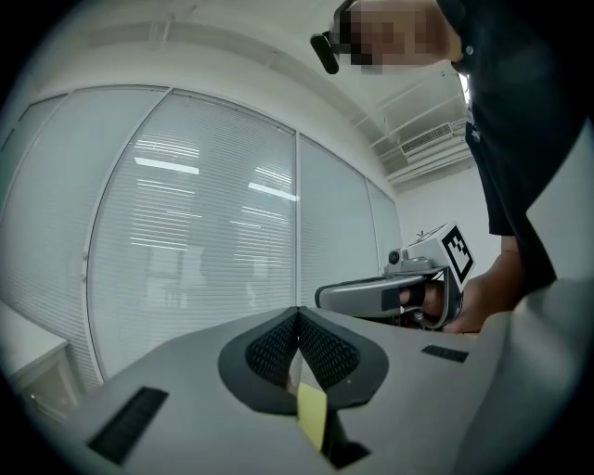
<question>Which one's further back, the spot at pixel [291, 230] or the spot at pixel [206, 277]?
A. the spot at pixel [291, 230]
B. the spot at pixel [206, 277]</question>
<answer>A.</answer>
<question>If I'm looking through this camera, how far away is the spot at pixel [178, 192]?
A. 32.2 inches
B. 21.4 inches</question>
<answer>B.</answer>
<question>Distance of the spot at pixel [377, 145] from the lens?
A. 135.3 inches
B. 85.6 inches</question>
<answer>B.</answer>
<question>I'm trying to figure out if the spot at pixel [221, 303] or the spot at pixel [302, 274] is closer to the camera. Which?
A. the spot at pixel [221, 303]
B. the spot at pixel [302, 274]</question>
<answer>A.</answer>
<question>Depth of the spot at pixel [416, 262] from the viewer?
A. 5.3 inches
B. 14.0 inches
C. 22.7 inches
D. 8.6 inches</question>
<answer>A.</answer>
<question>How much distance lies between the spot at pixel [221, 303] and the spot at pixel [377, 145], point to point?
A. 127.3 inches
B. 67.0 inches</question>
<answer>A.</answer>
